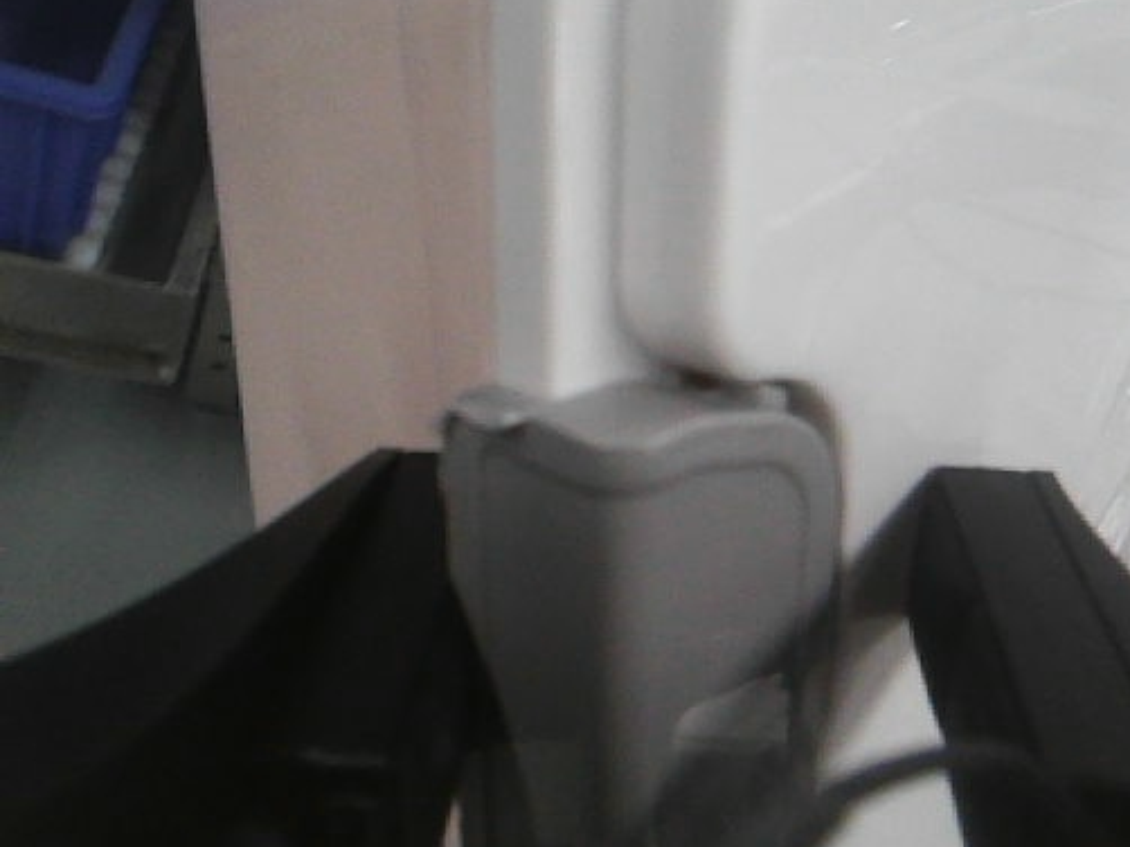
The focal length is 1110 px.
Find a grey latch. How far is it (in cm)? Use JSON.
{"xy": [642, 528], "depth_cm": 8.7}
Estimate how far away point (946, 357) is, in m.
0.12
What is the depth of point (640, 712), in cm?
9.5
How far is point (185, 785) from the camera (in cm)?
6.7
